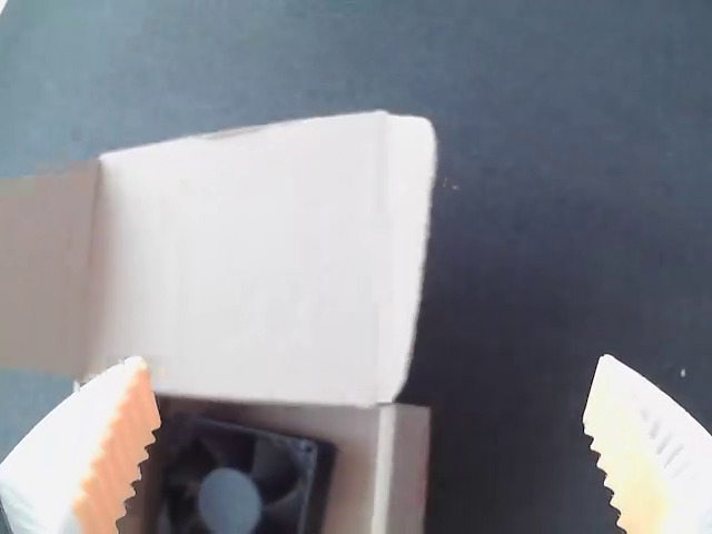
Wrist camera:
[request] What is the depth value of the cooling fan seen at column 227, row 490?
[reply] Depth: 31.9cm.
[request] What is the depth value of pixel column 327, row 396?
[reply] Depth: 24.7cm.
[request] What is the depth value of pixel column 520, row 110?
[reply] Depth: 35.9cm.
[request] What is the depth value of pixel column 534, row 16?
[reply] Depth: 37.4cm.
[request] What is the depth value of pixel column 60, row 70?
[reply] Depth: 51.0cm.
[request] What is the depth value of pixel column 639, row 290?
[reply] Depth: 31.0cm.
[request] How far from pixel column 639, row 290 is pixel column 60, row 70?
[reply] Somewhere around 54.5cm.
